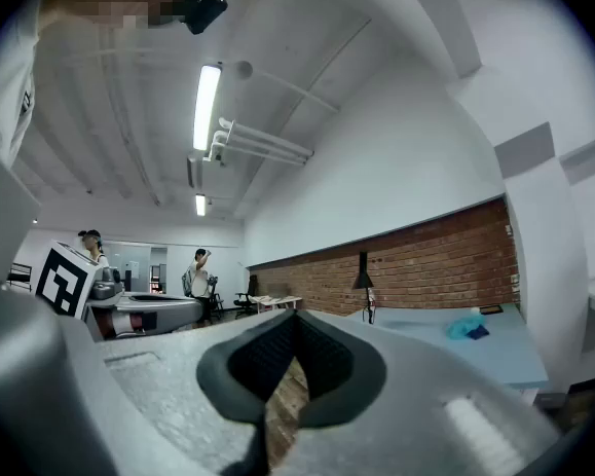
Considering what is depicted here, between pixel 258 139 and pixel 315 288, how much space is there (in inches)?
83.94

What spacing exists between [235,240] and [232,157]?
9.345 feet

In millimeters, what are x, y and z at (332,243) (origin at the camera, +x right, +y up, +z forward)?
(381, -57, 1670)

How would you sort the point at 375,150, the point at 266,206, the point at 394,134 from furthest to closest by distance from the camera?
the point at 266,206 > the point at 375,150 > the point at 394,134

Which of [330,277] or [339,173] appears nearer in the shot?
[339,173]

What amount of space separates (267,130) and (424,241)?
2.389m

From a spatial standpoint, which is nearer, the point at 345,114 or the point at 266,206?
the point at 345,114

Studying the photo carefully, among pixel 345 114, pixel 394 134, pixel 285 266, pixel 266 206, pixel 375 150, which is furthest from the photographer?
pixel 266 206

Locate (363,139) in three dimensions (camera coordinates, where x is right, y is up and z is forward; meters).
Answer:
(0.656, 0.971, 1.313)

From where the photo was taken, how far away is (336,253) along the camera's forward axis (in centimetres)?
178.3

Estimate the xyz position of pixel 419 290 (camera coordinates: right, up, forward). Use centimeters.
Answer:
(95.1, -41.3, 100.4)

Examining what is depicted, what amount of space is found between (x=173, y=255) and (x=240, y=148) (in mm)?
3864

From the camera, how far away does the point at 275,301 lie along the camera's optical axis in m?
2.156

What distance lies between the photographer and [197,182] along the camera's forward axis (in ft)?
7.472

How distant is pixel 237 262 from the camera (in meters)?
4.629

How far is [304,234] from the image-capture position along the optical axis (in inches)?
82.66

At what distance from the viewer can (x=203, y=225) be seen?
14.121 ft

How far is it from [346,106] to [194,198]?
422.8 centimetres

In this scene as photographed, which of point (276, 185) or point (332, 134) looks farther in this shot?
point (276, 185)

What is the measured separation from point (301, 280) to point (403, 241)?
5.155 ft

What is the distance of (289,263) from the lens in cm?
266.8

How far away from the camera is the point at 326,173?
176.7cm

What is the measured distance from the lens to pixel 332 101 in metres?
1.490
